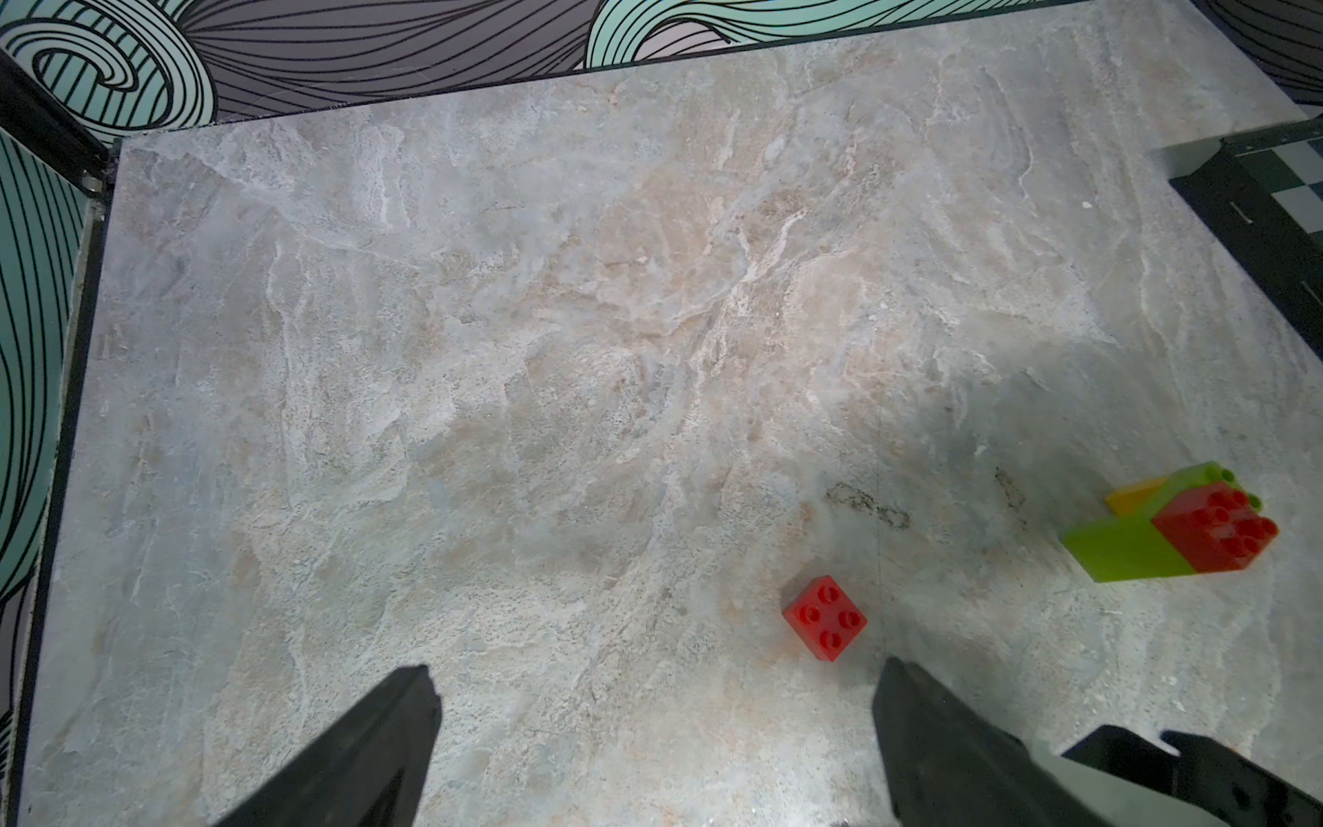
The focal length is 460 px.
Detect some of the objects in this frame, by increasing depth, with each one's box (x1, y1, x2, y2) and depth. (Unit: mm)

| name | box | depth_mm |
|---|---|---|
| red toy brick | [783, 576, 868, 662] | 265 |
| green toy brick | [1062, 462, 1239, 582] | 269 |
| yellow toy brick | [1105, 476, 1169, 517] | 299 |

